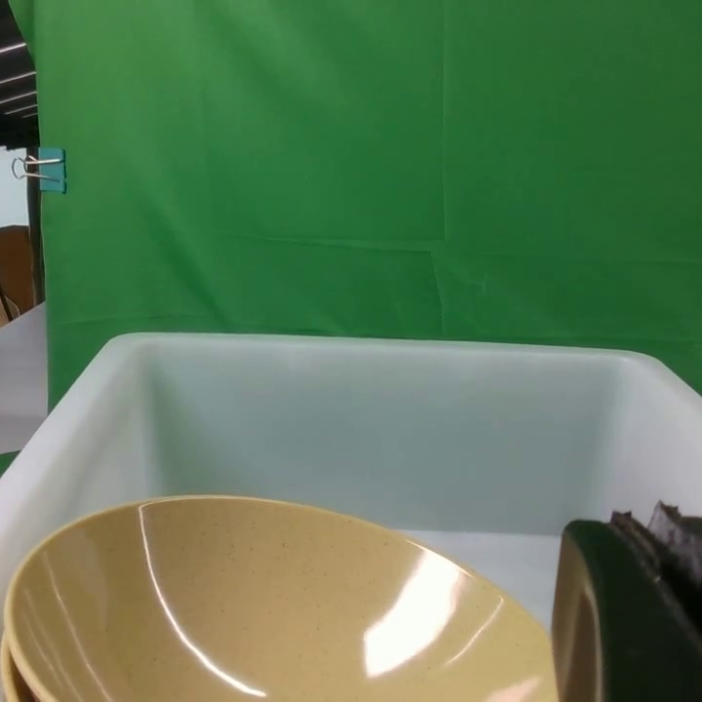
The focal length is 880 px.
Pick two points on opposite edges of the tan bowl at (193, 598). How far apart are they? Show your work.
Physical size ~ 21.4 cm
Opposite edges: (7, 599), (511, 599)
Apparent size = 511 - 7 = 504 px
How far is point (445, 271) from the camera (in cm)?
67.7
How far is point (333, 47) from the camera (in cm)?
63.1
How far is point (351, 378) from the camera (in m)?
0.660
